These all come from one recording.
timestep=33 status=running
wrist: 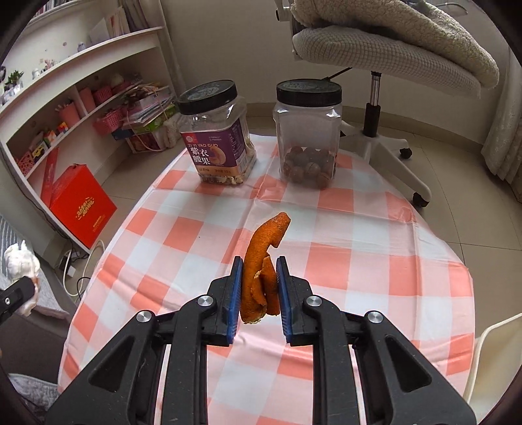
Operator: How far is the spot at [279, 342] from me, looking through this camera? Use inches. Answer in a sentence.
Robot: Seen from the camera, the spot at [279, 342] lies at a depth of 7.3 in.
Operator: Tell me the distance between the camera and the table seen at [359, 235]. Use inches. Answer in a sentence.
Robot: Looking through the camera, the table seen at [359, 235] is about 9.9 in away.
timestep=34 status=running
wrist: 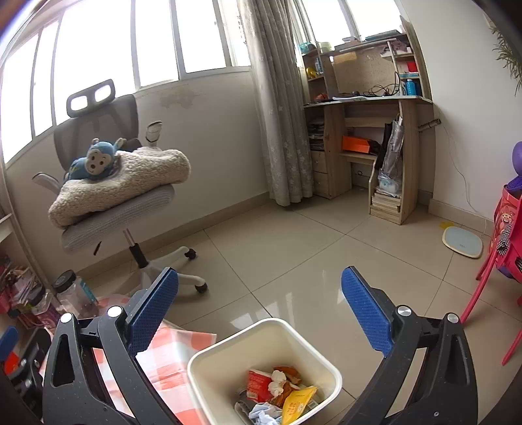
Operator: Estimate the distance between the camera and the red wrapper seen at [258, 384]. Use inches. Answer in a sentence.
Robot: Along the camera's viewing axis, the red wrapper seen at [258, 384] is 13.9 in out.
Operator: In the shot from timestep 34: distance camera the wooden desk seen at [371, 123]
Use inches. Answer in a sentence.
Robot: The estimated depth of the wooden desk seen at [371, 123] from the camera is 44.7 in.
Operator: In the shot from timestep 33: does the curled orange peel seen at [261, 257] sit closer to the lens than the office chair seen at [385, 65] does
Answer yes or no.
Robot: yes
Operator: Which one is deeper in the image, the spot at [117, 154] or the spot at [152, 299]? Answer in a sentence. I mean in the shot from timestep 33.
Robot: Looking at the spot at [152, 299] and the spot at [117, 154], the one further back is the spot at [117, 154].
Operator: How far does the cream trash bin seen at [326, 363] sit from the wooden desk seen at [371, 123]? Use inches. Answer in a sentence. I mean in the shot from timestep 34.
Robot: distance from the wooden desk seen at [371, 123] to the cream trash bin seen at [326, 363] is roughly 55.2 in
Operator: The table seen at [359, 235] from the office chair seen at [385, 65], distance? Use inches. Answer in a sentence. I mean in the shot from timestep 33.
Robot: Measured point to point, the table seen at [359, 235] and the office chair seen at [385, 65] are 11.2 in apart.
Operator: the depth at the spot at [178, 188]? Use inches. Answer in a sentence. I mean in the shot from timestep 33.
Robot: The distance from the camera to the spot at [178, 188] comes out to 14.7 in.
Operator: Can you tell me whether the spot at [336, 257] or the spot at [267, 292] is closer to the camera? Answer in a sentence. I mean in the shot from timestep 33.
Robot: Of the spot at [336, 257] and the spot at [267, 292], nearest the camera position is the spot at [267, 292].
